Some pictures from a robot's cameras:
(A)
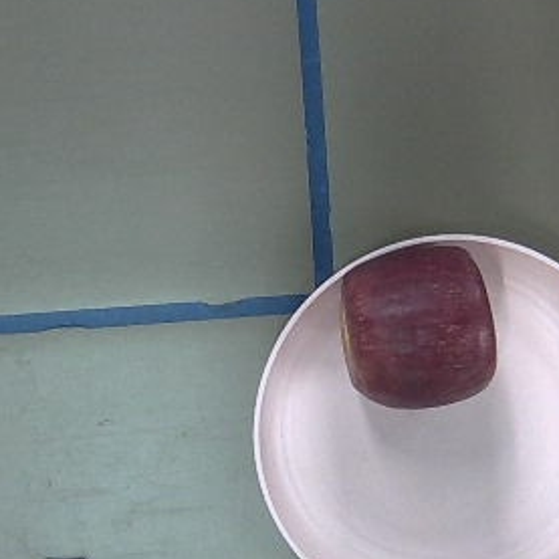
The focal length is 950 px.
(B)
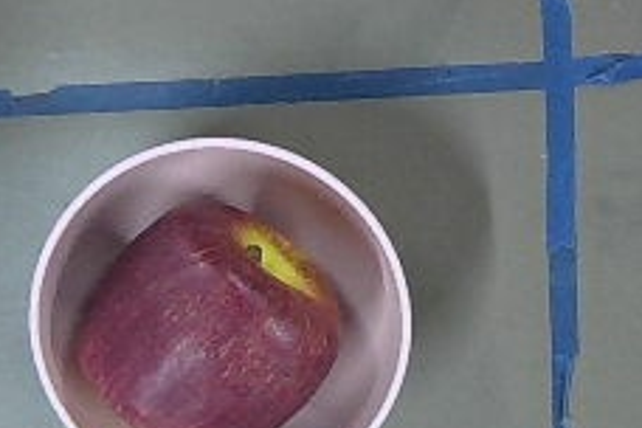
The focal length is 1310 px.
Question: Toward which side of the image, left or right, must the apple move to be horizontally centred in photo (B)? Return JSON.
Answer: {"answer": "right"}

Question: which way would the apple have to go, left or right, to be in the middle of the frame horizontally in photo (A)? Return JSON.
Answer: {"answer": "left"}

